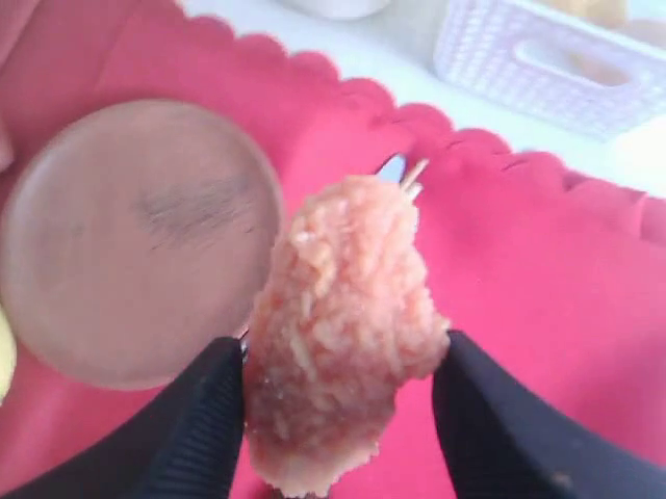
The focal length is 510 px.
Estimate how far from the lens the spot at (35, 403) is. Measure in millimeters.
265 mm
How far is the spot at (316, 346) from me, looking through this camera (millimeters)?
101 mm
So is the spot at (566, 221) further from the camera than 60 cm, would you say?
No
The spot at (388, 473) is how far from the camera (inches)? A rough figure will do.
10 in
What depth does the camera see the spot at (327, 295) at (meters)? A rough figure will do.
0.10 m
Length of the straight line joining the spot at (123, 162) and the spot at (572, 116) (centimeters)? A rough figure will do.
25 cm
